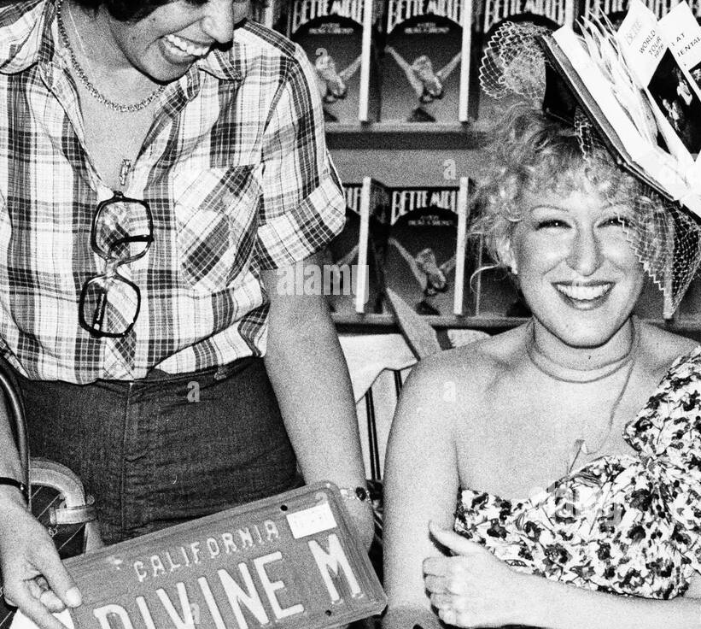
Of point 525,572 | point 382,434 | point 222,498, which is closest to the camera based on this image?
point 525,572

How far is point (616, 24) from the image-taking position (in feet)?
10.0

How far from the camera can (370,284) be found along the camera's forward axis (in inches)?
131

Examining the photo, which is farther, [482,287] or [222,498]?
[482,287]

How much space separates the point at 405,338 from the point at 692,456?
145cm

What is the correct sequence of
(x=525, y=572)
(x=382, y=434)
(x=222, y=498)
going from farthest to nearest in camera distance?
(x=382, y=434) > (x=222, y=498) > (x=525, y=572)

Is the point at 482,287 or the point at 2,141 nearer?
the point at 2,141

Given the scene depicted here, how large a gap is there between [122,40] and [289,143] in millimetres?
319

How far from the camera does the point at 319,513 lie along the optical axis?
5.10 feet

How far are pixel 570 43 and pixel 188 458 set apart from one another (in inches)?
31.8

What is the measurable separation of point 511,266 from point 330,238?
316 millimetres

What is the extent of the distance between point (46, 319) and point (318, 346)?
1.33 ft

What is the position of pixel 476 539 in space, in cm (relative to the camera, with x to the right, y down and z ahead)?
(17, 31, 178)

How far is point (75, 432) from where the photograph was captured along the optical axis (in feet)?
6.20

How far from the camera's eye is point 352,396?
1.99 m

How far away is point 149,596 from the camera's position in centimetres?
146

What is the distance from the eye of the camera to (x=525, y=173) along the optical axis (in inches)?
72.3

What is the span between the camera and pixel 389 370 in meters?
3.14

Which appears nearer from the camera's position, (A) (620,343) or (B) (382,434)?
(A) (620,343)

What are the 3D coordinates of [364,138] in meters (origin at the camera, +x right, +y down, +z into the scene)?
(0.04, -0.46, 3.44)

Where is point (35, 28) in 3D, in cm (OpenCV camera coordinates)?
(-45, -41, 185)

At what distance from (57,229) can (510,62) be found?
27.7 inches

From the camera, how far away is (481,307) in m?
3.28
